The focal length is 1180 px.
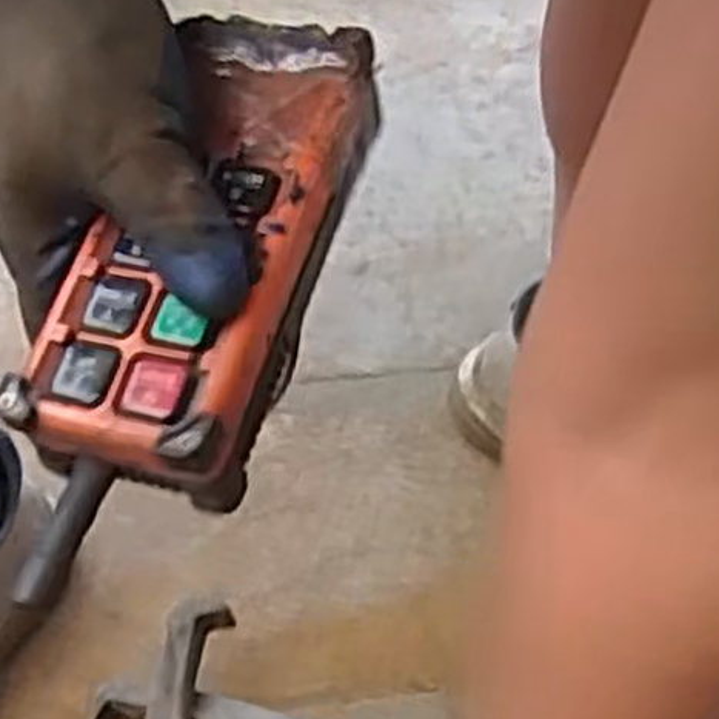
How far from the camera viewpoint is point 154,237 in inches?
13.44

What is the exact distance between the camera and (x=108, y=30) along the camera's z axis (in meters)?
0.355

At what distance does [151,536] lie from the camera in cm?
83.3

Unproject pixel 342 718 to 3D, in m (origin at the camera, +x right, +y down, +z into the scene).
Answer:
(-0.011, 0.232, 0.752)

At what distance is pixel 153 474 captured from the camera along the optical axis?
0.343 m

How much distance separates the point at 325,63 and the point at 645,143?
0.106 m

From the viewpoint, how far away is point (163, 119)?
0.346 m

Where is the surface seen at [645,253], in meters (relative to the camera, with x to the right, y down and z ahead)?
(0.076, -0.028, 0.334)

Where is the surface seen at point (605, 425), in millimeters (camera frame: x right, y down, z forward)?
(69, 20, 346)

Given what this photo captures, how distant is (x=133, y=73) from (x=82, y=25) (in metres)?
0.021

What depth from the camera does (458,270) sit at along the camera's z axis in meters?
1.088

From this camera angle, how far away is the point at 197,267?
334mm

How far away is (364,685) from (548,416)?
454 mm

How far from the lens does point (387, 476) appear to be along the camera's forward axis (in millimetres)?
900

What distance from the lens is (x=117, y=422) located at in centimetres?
33.3
